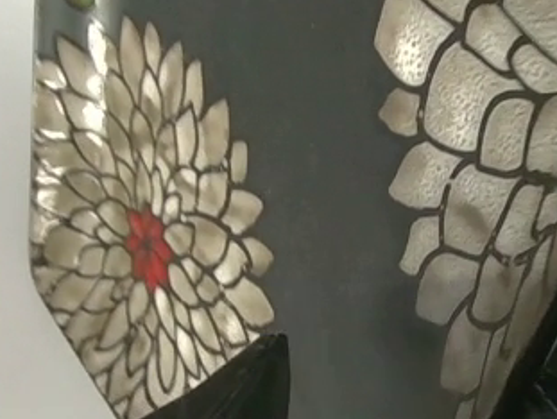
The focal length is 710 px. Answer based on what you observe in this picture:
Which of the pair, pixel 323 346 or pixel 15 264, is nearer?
pixel 323 346

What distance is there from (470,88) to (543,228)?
0.029 meters

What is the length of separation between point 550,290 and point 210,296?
13.1 centimetres

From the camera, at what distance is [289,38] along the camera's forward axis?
0.172 meters

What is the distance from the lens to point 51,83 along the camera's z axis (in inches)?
10.09

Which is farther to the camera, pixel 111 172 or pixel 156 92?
pixel 111 172

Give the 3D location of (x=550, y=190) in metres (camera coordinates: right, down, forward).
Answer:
(0.044, -0.003, 0.109)

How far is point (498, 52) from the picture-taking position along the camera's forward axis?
116mm

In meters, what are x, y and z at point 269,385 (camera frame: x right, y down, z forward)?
(-0.001, 0.031, 0.124)

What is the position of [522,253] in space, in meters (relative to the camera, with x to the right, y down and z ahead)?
(0.042, 0.007, 0.117)

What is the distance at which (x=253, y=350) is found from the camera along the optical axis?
13.2cm

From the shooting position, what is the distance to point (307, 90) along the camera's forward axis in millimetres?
171

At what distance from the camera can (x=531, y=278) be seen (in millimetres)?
115

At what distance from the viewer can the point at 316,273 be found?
181mm

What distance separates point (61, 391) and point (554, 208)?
23.5 centimetres

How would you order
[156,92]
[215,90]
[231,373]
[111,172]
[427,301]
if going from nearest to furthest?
[231,373], [427,301], [215,90], [156,92], [111,172]

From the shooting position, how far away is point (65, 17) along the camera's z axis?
240mm

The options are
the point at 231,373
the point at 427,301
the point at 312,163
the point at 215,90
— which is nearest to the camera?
the point at 231,373

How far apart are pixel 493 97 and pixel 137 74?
5.59 inches

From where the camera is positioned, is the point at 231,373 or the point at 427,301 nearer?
the point at 231,373

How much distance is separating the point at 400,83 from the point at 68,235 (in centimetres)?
17.6

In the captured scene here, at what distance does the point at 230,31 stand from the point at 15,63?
0.135 m

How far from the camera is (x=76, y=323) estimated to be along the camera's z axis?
27.6 centimetres
